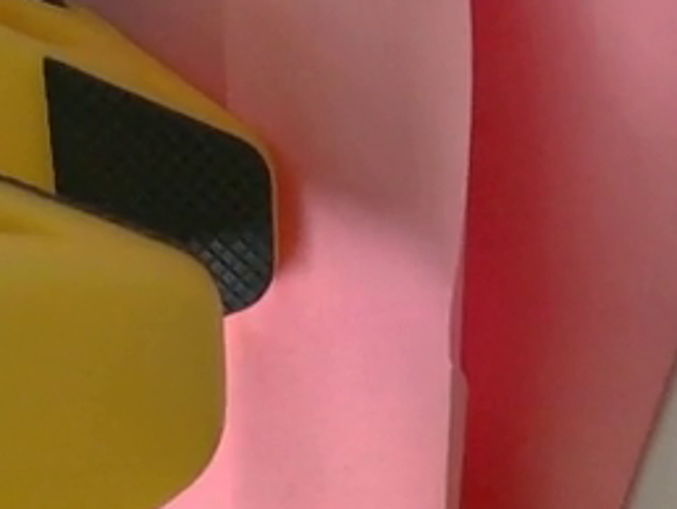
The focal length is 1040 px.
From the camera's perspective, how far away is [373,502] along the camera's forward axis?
3.83 inches

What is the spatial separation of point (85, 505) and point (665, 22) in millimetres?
54

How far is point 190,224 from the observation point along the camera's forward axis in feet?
0.32

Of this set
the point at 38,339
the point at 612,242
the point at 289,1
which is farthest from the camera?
the point at 289,1

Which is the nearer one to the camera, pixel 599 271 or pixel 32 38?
pixel 599 271

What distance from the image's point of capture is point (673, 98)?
7.8 cm

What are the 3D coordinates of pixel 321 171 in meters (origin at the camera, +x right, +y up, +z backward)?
(-0.001, 0.008, -0.100)

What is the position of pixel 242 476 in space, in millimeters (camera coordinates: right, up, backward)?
(-10, -24, -110)

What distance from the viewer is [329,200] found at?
10.0 cm

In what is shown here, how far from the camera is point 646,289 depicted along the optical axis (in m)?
0.08

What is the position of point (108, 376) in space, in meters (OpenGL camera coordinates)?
(-0.014, -0.007, -0.064)

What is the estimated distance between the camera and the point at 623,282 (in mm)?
82

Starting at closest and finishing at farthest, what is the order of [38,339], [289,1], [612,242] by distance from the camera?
[38,339] < [612,242] < [289,1]

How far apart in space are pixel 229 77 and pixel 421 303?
0.110ft

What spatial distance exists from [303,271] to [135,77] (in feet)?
0.08

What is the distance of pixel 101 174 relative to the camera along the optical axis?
0.10m

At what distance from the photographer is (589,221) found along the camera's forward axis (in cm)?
8.3

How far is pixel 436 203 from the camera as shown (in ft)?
0.30

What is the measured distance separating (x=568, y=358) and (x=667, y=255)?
0.040 ft

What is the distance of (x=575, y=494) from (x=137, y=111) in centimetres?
5.1

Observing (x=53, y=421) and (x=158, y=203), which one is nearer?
(x=53, y=421)

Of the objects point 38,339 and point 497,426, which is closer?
point 38,339
